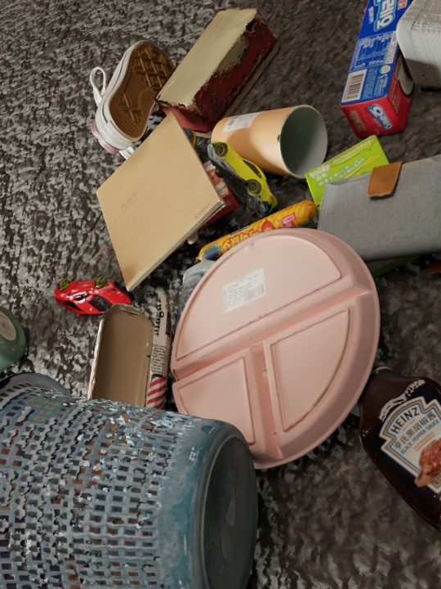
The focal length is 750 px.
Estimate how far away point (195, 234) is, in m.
0.88
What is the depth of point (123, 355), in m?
0.73
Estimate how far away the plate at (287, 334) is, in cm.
68.0
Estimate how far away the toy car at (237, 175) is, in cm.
83.4
